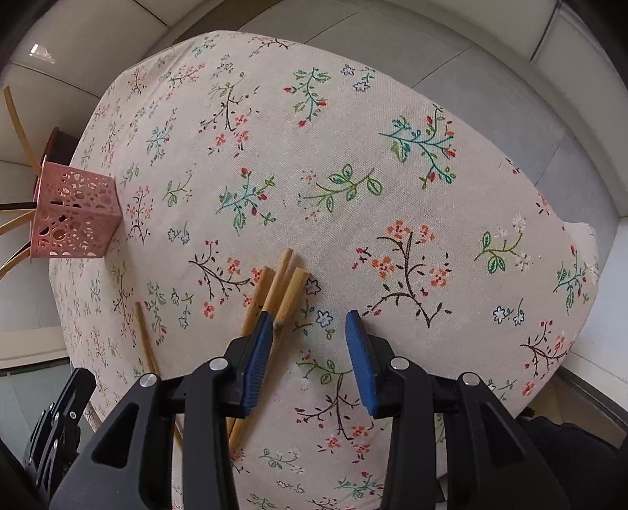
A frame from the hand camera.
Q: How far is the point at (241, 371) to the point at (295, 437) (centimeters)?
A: 10.1
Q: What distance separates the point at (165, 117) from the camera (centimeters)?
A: 17.6
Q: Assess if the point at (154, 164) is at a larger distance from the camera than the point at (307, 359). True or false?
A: True
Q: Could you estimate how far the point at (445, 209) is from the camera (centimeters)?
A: 11.0
